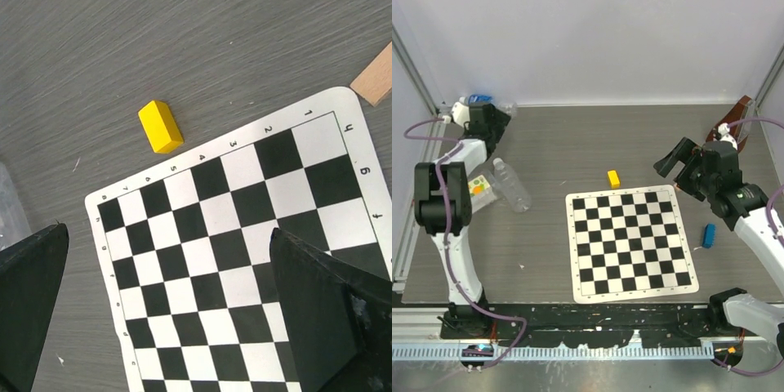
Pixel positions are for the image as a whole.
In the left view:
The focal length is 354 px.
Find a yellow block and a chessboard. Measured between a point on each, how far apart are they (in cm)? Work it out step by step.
Yellow block: pixel (160, 127), depth ≈ 36.6 cm
Chessboard: pixel (250, 245), depth ≈ 34.1 cm
Offset across the image ≈ 14.8 cm
Depth offset = 36.6 - 34.1 = 2.5 cm
Straight-line distance = sqrt(offset across the image^2 + depth offset^2) = sqrt(14.8^2 + 2.5^2) = 15.0 cm
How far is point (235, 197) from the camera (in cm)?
34.7
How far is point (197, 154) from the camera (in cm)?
36.9
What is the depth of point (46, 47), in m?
0.507
